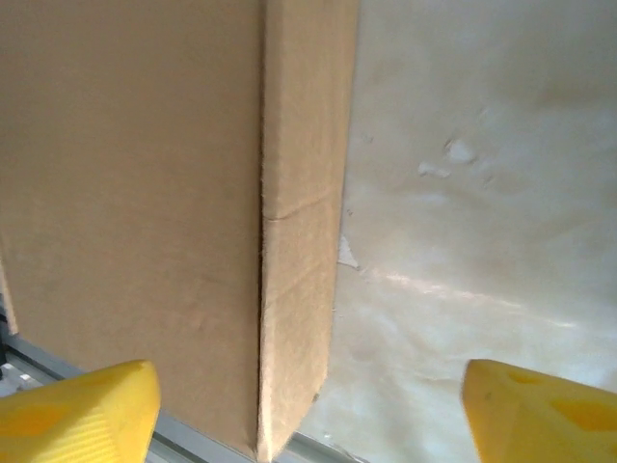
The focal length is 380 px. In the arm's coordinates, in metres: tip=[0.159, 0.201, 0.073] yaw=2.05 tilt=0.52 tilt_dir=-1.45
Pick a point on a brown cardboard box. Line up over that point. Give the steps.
Brown cardboard box: pixel (174, 137)
Where the gripper would land: (386, 288)
Offset right in the picture ≈ -0.049 m
Offset up in the picture ≈ 0.057 m
Picture right, in the arm's axes = (cos(yaw), sin(yaw)) = (cos(2.05), sin(2.05)) = (-0.461, 0.887)
Picture up, in the arm's axes = (-sin(yaw), cos(yaw)) = (-0.887, -0.461)
Move = offset right * picture right + offset up * picture up = -0.049 * (-0.461, 0.887) + 0.057 * (-0.887, -0.461) = (-0.028, -0.070) m
Target = tip + move = (0.159, 0.201) + (-0.028, -0.070) = (0.131, 0.131) m
Distance to move = sqrt((-0.028)^2 + (-0.070)^2) = 0.075 m
Lined up before moving (within 0.02 m)? 0.075 >= 0.02, so no
